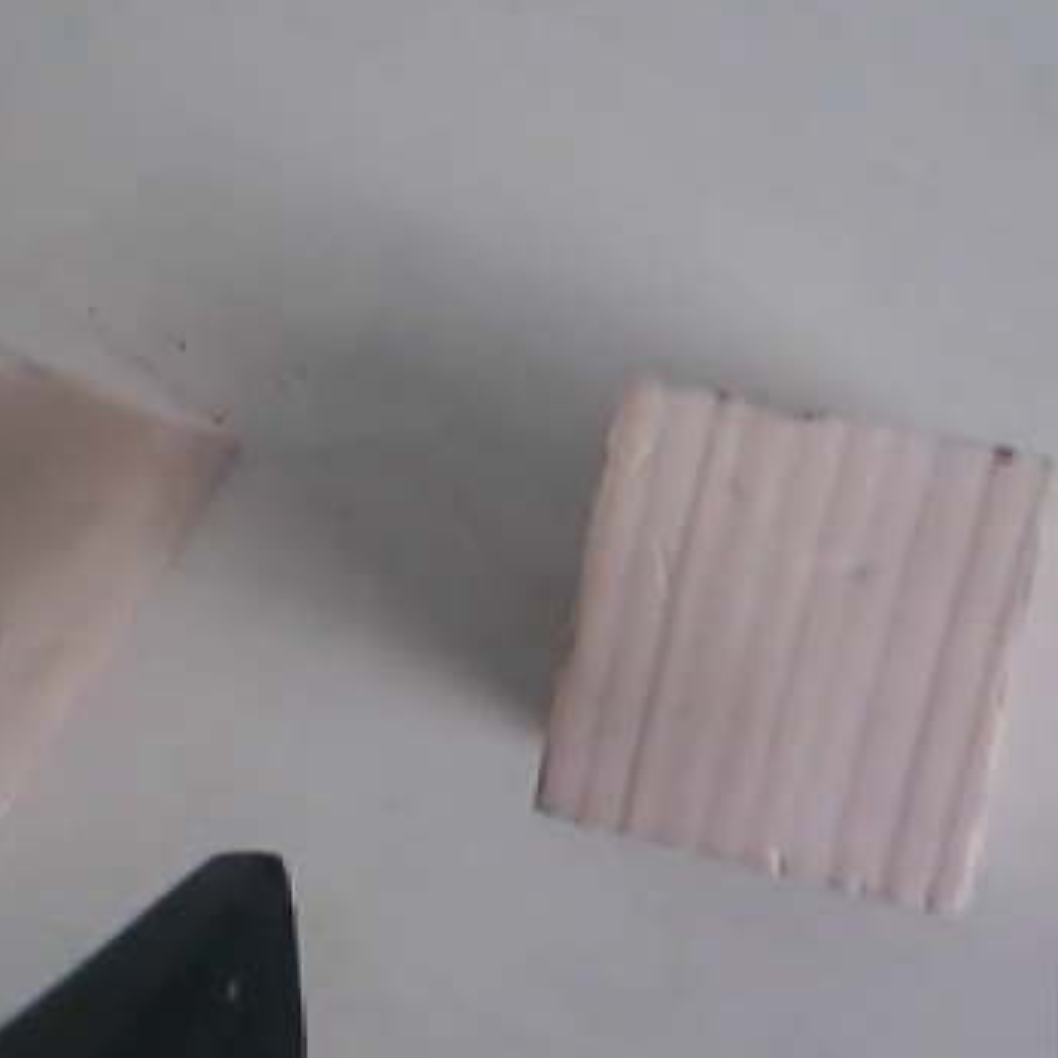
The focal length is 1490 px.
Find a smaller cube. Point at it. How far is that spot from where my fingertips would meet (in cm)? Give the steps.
Where the fingertips would meet: pixel (687, 962), depth: about 12.0 cm
Smaller cube: pixel (801, 639), depth: about 16.1 cm
Forward = object depth - fingertip depth = 16.1 - 12.0 = 4.1 cm
Right of the fingertips: about 1.3 cm
Down from the fingertips: about -2.3 cm
Straight-line distance = sqrt(forward^2 + right^2 + down^2) = sqrt(4.1^2 + 1.3^2 + (-2.3)^2) = 4.9 cm
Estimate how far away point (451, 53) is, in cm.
22.8
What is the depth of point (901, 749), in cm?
15.8
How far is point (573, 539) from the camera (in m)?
0.22
